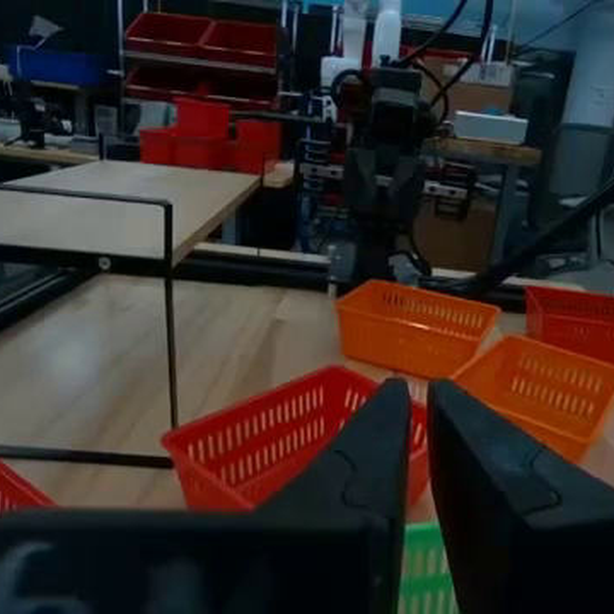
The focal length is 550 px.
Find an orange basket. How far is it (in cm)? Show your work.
Position in the image: (415, 331)
Endpoints: (337, 312), (478, 346)
Size in the image = sqrt((478 - 337)**2 + (346 - 312)**2) = 145 px
Physical size ~ 14.1 cm
Distance = focal length * physical size / size in the image = 550 * 14.1 / 145 = 53.5 cm
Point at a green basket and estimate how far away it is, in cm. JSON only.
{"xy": [430, 570], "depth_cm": 27.1}
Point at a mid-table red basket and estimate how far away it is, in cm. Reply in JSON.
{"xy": [604, 326], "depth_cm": 59.9}
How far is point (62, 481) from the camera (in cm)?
34.7
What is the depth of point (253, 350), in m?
0.560
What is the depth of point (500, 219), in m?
2.363
